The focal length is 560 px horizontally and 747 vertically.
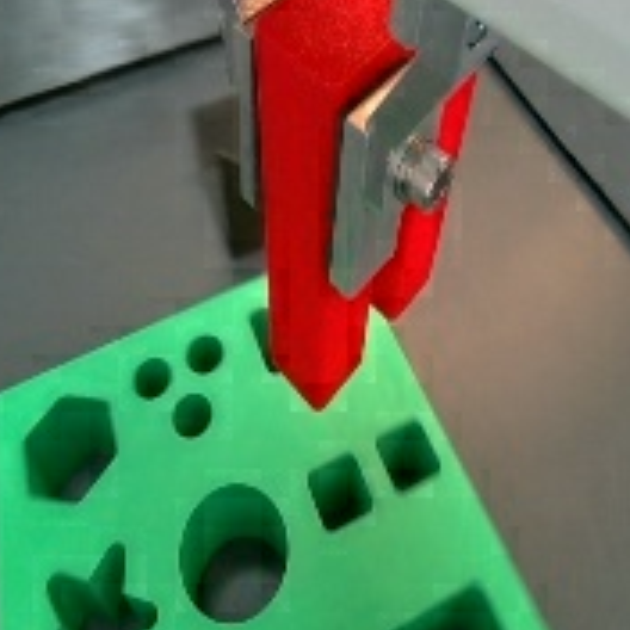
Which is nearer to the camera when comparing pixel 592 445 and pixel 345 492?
pixel 345 492

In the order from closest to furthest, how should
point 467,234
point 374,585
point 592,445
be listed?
1. point 374,585
2. point 592,445
3. point 467,234

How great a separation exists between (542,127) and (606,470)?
0.826 feet

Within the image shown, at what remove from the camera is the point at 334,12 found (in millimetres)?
124

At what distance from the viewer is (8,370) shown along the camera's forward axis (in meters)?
0.38

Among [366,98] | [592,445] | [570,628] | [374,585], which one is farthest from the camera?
[592,445]

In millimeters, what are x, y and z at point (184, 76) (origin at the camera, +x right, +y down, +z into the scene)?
(-129, -176, 548)

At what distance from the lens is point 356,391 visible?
1.022 ft

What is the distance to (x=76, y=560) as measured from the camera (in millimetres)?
263

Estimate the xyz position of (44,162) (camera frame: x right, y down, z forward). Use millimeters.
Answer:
(-241, -102, 486)

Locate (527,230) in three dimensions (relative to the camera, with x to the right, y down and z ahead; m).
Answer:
(0.163, -0.048, 0.442)

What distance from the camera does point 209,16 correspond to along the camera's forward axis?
1.847ft

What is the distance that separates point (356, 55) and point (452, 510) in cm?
20.4

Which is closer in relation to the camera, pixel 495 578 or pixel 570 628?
pixel 495 578

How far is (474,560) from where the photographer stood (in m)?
0.27

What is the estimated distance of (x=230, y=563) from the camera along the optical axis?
1.021ft

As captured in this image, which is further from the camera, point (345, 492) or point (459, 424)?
point (459, 424)

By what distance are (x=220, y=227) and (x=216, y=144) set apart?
0.06 m

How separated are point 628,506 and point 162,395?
0.27 meters

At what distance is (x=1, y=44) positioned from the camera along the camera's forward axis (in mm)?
509

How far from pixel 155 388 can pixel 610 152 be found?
37.2cm

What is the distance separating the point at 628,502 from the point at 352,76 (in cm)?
30.4

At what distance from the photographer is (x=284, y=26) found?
11.8 cm
